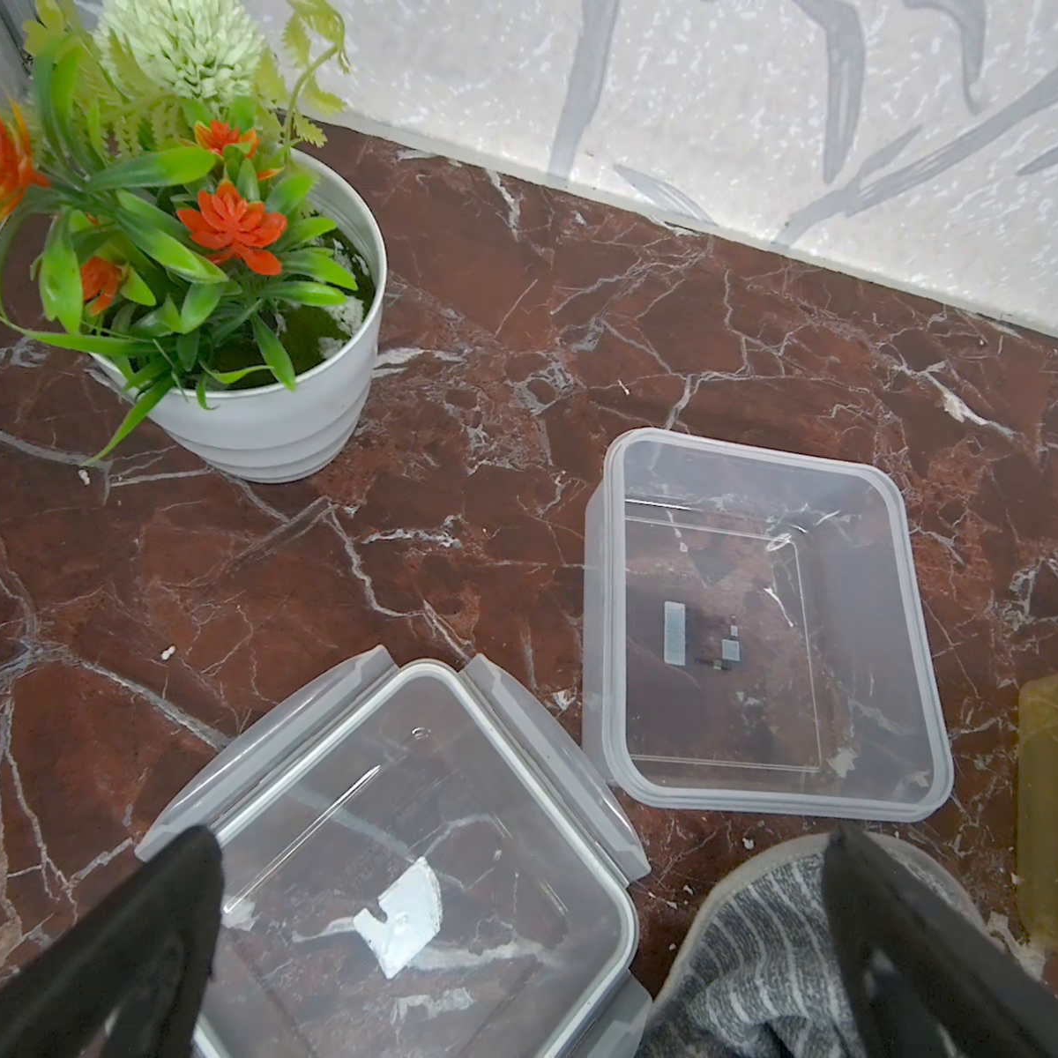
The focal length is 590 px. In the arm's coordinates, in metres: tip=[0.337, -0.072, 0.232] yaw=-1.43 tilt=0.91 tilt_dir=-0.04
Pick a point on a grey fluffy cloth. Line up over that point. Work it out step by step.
Grey fluffy cloth: at (751, 997)
Where the gripper would land: (425, 823)
Gap right in the picture ≈ 0.140 m
Gap up in the picture ≈ -0.063 m
Picture right, in the arm's axes = (cos(yaw), sin(yaw)) = (cos(-1.43), sin(-1.43)) = (0.140, -0.990)
Picture up, in the arm's axes = (-sin(yaw), cos(yaw)) = (0.990, 0.140)
Move = gap right * picture right + gap up * picture up = 0.140 * (0.140, -0.990) + (-0.063) * (0.990, 0.140) = (-0.043, -0.147) m
Goal = tip + move = (0.337, -0.072) + (-0.043, -0.147) = (0.294, -0.219) m
Distance to move = sqrt((-0.043)^2 + (-0.147)^2) = 0.153 m
Lined up before moving (within 0.02 m)? 0.153 >= 0.02, so no
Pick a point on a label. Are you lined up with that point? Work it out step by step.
Label: at (674, 607)
Where the gripper would land: (425, 823)
Gap right in the picture ≈ 0.142 m
Gap up in the picture ≈ 0.110 m
Picture right, in the arm's axes = (cos(yaw), sin(yaw)) = (cos(-1.43), sin(-1.43)) = (0.140, -0.990)
Picture up, in the arm's axes = (-sin(yaw), cos(yaw)) = (0.990, 0.140)
Move = gap right * picture right + gap up * picture up = 0.142 * (0.140, -0.990) + 0.110 * (0.990, 0.140) = (0.129, -0.125) m
Goal = tip + move = (0.337, -0.072) + (0.129, -0.125) = (0.466, -0.197) m
Distance to move = sqrt(0.129^2 + (-0.125)^2) = 0.180 m
Lined up (within 0.02 m)? 0.180 >= 0.02, so no
